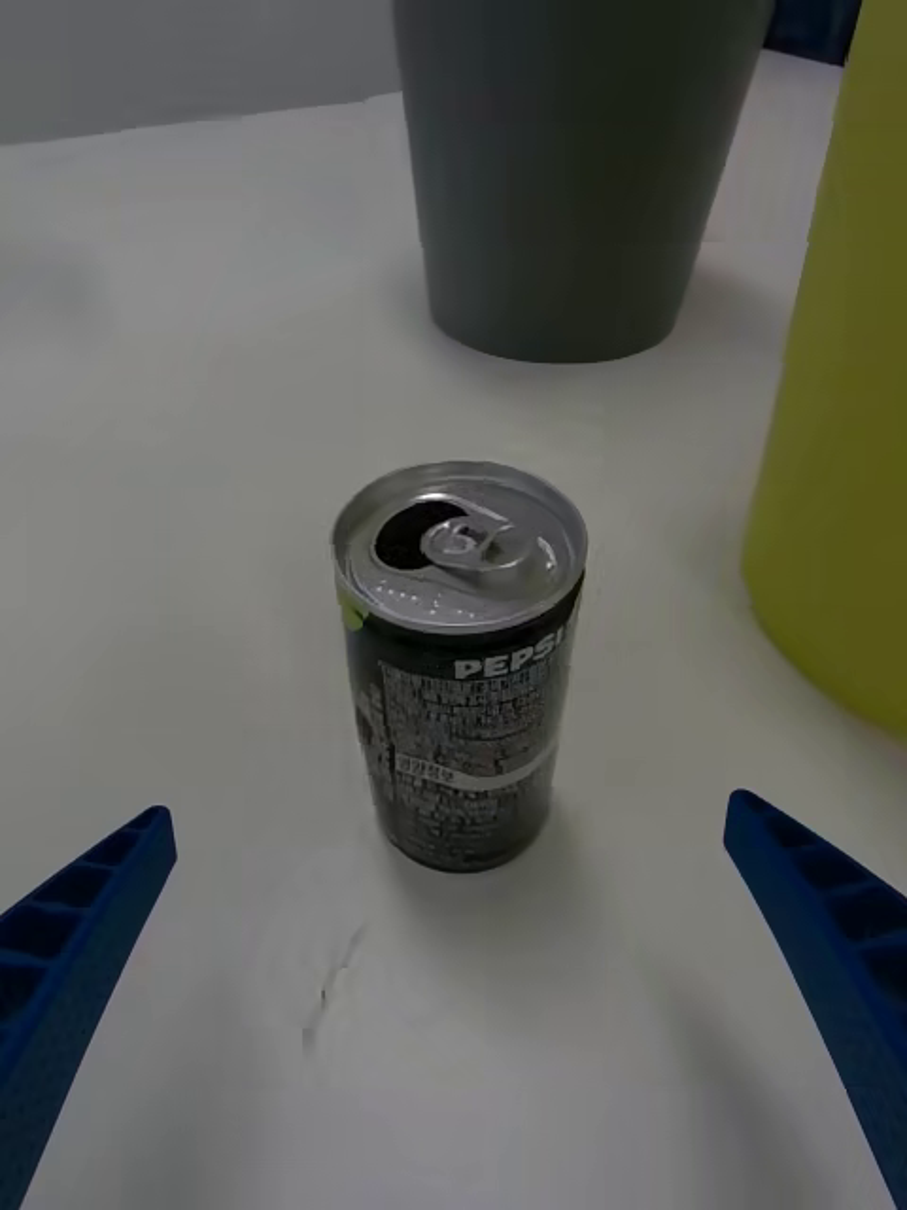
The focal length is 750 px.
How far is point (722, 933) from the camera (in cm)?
19.4
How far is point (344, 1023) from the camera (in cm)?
17.6
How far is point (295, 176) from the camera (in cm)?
67.4
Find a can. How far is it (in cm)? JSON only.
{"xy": [462, 615], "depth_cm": 14.0}
